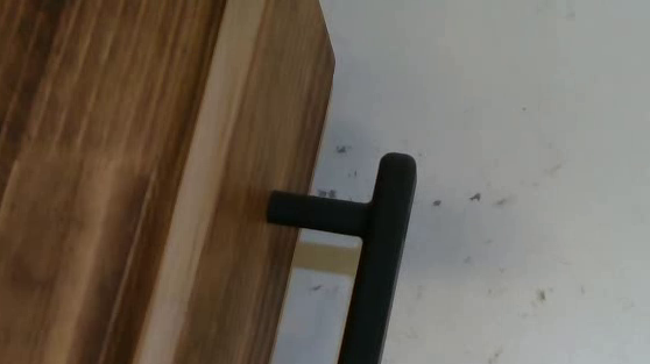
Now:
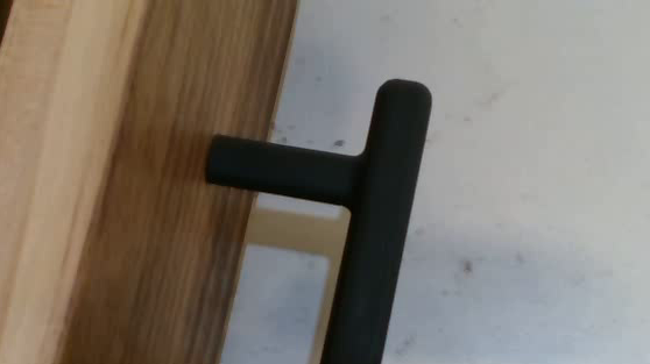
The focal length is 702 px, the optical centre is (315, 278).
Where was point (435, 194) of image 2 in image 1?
[515, 241]
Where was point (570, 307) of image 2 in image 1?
[623, 326]
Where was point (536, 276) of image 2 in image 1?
[596, 302]
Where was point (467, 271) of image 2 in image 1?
[542, 299]
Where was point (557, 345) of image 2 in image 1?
[614, 355]
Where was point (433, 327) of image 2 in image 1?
[517, 341]
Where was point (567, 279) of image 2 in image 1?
[621, 305]
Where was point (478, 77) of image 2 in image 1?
[546, 152]
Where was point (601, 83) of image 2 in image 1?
[643, 155]
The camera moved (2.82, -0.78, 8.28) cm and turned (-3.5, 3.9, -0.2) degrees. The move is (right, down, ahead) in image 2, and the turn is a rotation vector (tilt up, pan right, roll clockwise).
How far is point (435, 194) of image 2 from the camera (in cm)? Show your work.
Match in image 1: (515, 241)
Lens distortion: small
With the camera's turn undone = (515, 241) rotated by (3.5, -3.9, 0.2) degrees = (465, 199)
Disparity in x = 465 − 435 = 30 px
Pixels from centre = 465 − 315 = 150 px
Depth = (focal length × move right − pixels from centre × move ahead) / disparity = (702 × 2.82 − 150 × 8.28) / 30 = (1979.64 − 1242) / 30 = 737.64 / 30 = 24.6 cm
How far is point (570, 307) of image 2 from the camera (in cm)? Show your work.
Match in image 1: (623, 326)
Lens distortion: small
With the camera's turn undone = (623, 326) rotated by (3.5, -3.9, 0.2) degrees = (567, 283)
Disparity in y = 283 − 307 = -24 px
Pixels from centre = 283 − 278 = 5 px
Depth = (focal length × move down − pixels from centre × move ahead) / disparity = (702 × (-0.78) − 5 × 8.28) / (-24) = (-547.56 − 41.4) / (-24) = -588.96 / (-24) = 24.5 cm
